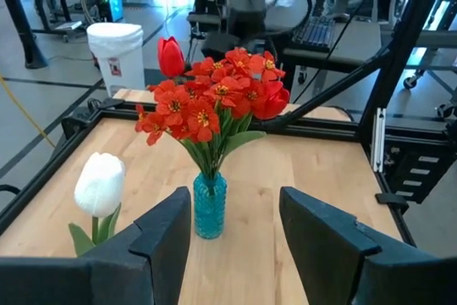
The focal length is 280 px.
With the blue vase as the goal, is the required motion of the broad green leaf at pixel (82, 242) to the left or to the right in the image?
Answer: right
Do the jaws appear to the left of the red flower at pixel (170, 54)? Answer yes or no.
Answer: no
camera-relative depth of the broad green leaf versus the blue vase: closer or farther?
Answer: closer
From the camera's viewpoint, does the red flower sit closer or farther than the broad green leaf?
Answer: farther
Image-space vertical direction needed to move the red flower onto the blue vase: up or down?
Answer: down
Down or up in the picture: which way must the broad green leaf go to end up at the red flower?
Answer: up
